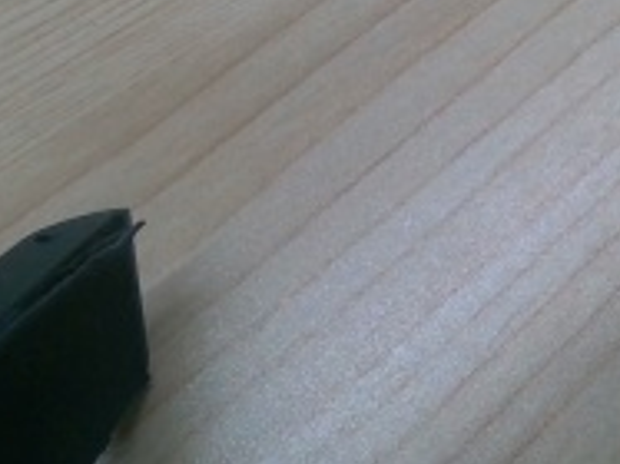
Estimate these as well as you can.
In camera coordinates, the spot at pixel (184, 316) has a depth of 10.7 centimetres.
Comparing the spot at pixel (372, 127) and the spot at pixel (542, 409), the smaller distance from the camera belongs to the spot at pixel (542, 409).
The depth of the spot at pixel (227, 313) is 10.6 centimetres.
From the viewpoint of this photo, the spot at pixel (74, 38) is 13.0 centimetres away.
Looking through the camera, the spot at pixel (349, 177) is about 11.2 centimetres away.
